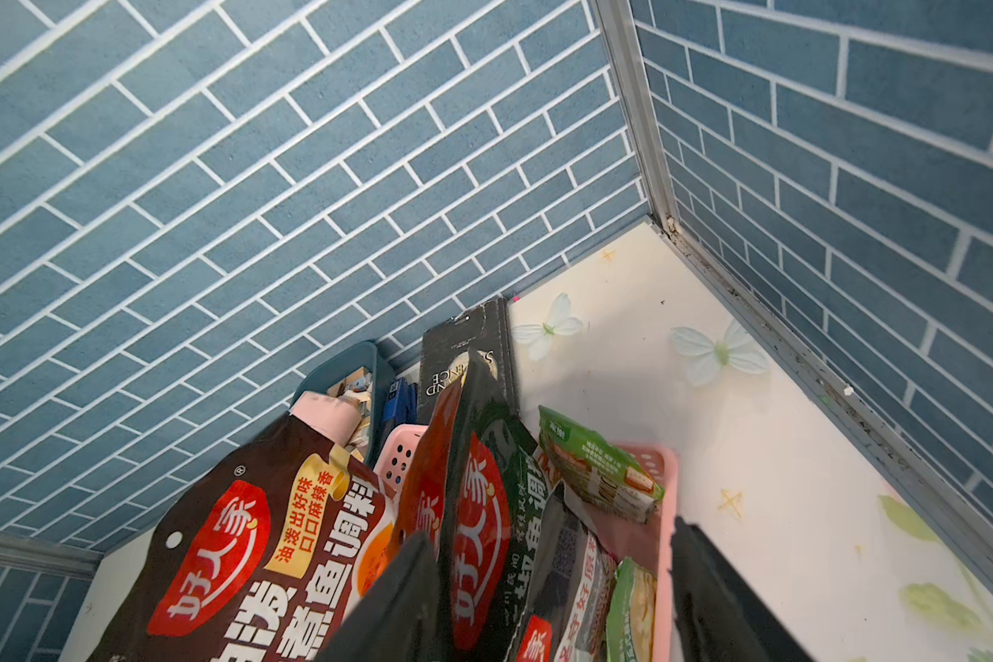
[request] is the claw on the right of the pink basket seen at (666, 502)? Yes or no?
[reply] no
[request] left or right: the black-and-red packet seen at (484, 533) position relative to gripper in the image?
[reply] left
